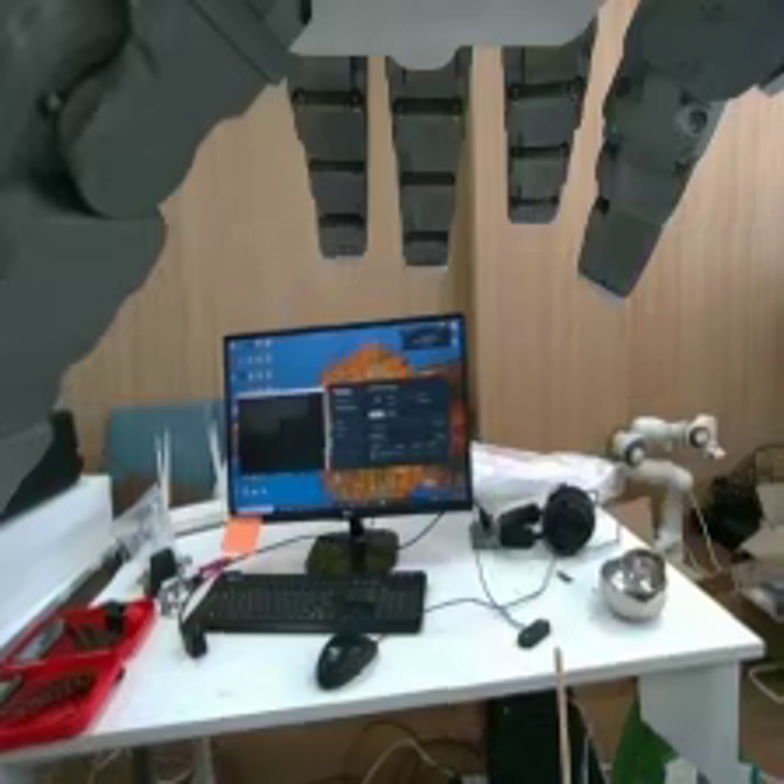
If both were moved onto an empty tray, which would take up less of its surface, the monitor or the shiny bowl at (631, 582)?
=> the shiny bowl
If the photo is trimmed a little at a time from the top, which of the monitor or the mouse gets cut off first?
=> the monitor
